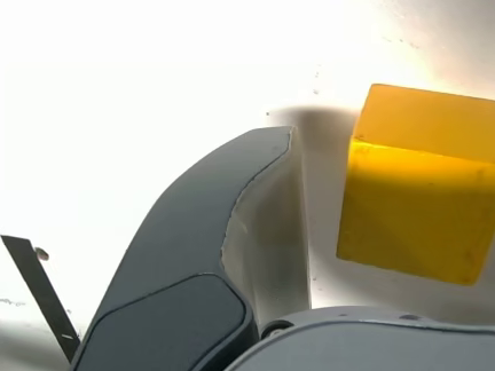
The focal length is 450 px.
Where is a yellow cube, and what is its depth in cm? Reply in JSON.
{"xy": [433, 163], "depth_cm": 10.9}
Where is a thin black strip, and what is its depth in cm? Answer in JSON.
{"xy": [21, 251], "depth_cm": 24.5}
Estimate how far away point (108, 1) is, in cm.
15.2
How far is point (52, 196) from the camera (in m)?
0.214
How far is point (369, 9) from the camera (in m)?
0.131
